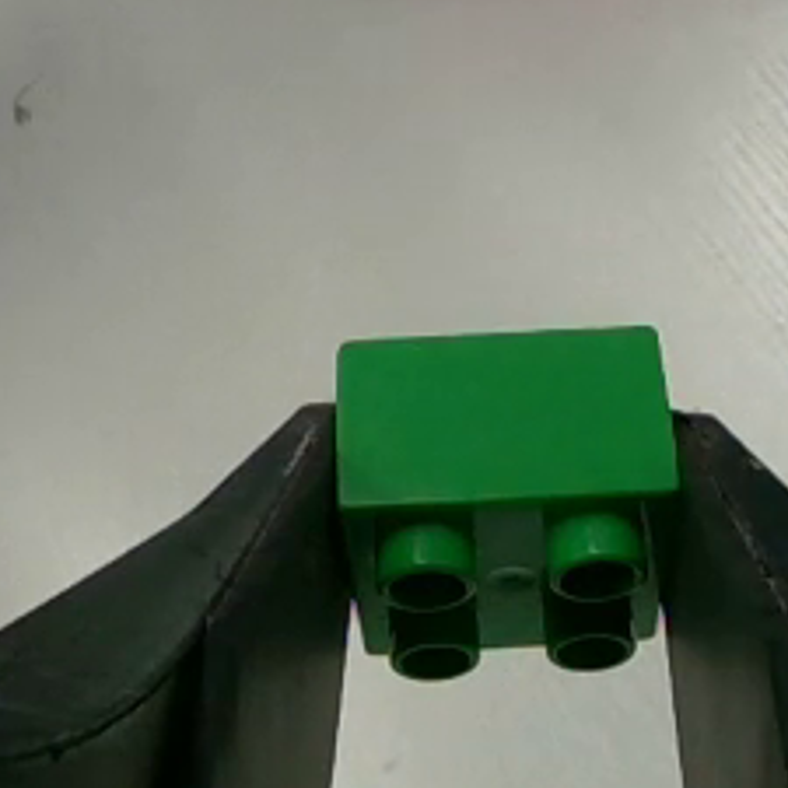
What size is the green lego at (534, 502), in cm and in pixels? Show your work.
True span: about 3.0 cm
Opposite edges: (339, 512), (672, 496)
Span in the image = sqrt((672 - 339)^2 + (512 - 496)^2) = 333 px
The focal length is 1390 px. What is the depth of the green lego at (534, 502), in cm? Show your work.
Distance from the camera = focal length * true span / span in the image = 1390 * 3.0 / 333 = 12.5 cm
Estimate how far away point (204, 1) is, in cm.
53.0
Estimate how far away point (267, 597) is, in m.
0.100
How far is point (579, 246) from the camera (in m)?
0.444
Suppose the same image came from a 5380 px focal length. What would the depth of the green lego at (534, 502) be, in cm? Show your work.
Distance from the camera = focal length * true span / span in the image = 5380 * 3.0 / 333 = 48.5 cm
